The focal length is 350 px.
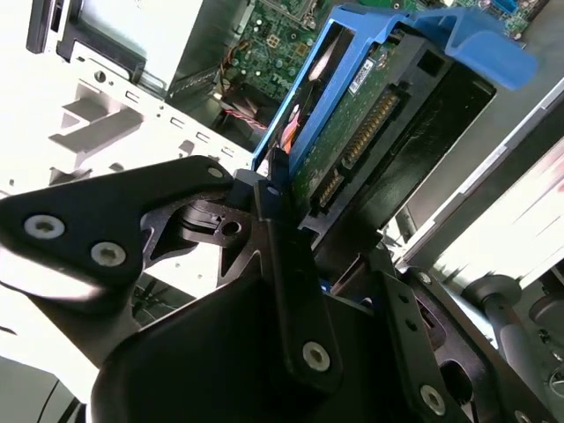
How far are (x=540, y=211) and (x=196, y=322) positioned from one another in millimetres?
518

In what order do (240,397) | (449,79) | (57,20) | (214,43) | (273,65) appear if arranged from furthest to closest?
(273,65)
(214,43)
(57,20)
(449,79)
(240,397)

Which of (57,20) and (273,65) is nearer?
(57,20)

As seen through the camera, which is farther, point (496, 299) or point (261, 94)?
point (496, 299)

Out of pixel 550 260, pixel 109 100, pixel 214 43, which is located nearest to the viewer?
pixel 214 43

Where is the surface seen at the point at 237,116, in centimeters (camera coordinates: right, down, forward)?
(-3.3, -7.1, 26.6)

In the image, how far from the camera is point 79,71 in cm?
25.5

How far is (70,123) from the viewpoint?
1.410 feet

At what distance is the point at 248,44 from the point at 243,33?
1.2 centimetres

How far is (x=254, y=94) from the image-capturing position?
33.7cm

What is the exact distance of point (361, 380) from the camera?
0.244ft

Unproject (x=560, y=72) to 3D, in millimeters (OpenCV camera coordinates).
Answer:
(195, -95, 240)

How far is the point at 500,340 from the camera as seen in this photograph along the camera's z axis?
0.460 m

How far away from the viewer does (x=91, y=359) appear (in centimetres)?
6.0

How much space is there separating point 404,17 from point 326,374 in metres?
0.104

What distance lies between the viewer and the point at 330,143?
122mm

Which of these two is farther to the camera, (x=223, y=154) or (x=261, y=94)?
(x=261, y=94)

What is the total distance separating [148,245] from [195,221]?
1.8 cm

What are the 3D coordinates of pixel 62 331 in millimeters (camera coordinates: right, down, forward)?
(-39, 22, 62)

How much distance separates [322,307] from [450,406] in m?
0.033

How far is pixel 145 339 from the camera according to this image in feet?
0.201

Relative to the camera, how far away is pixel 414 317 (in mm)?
92

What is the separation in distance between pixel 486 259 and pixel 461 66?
48.1 centimetres
